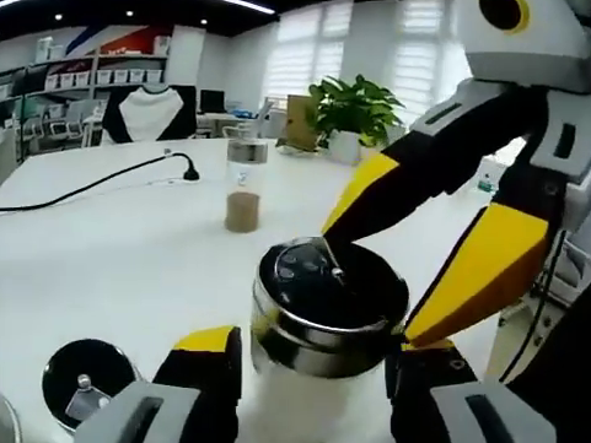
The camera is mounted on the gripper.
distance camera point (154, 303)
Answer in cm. 20.4 cm
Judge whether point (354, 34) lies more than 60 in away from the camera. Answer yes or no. yes
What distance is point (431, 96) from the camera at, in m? 2.024 m
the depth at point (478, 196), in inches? 37.2 in
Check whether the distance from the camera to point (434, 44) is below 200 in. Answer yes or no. yes
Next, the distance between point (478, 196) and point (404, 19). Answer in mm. 2345 mm
